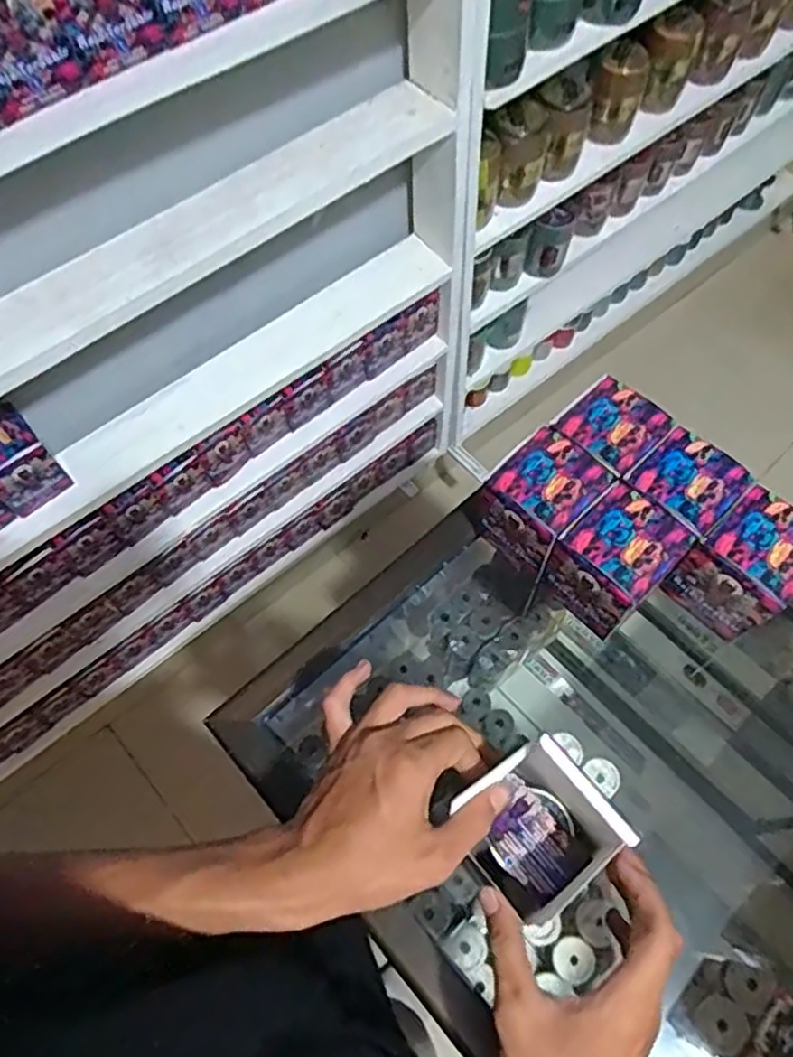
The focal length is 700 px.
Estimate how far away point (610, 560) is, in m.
0.498
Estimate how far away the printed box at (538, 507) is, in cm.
56.1
